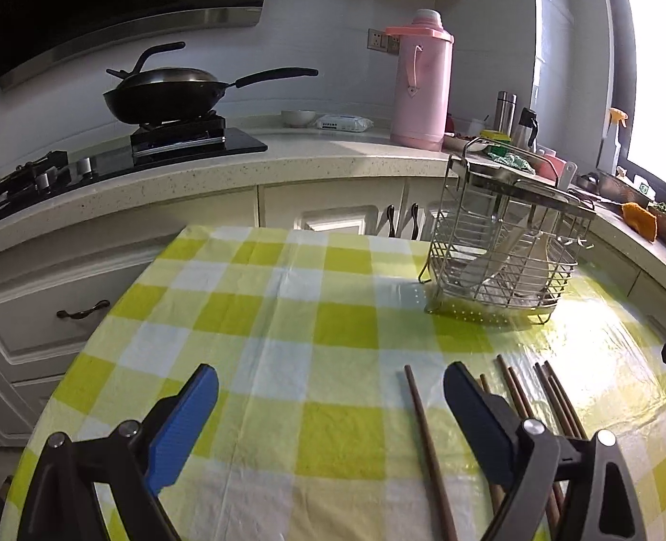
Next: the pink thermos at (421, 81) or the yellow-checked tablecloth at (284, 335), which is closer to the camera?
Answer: yellow-checked tablecloth
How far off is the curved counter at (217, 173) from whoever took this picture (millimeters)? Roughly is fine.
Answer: 390
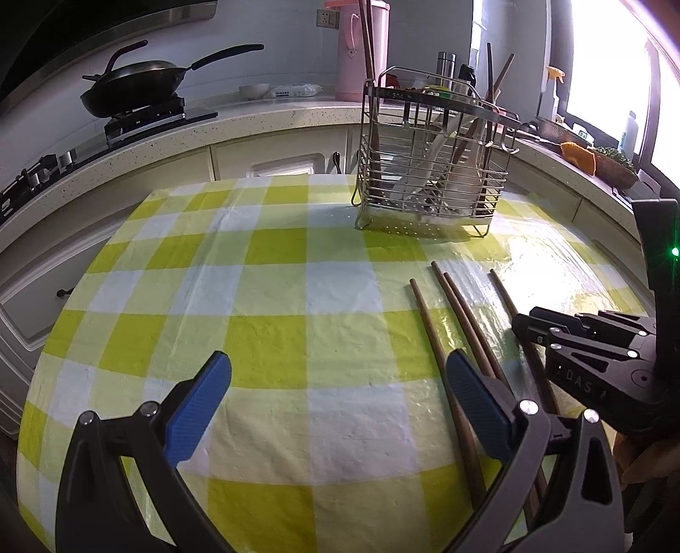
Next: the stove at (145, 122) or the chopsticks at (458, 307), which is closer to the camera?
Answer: chopsticks
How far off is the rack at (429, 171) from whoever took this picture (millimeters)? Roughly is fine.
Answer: 232
